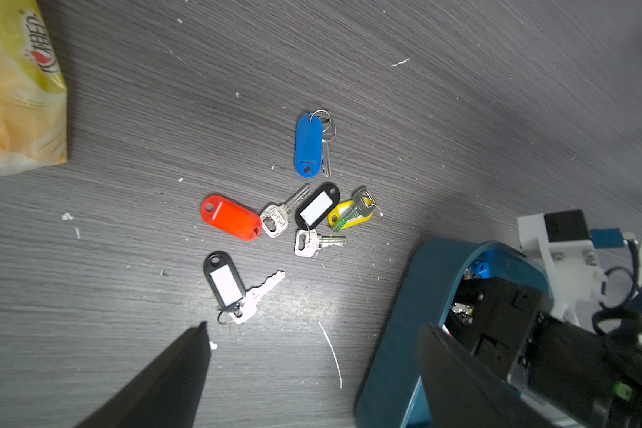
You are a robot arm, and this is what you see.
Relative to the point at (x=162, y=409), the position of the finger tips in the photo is higher.
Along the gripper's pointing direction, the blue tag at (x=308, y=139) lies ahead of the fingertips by 0.14 m.
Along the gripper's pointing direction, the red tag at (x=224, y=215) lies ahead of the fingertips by 0.11 m.
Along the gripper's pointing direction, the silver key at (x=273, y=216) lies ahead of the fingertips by 0.12 m.
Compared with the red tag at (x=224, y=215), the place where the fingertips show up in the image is lower.
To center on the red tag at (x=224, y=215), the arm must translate left.
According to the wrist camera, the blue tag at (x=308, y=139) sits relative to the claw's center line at 0.04 m up.
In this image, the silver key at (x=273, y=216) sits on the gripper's left.
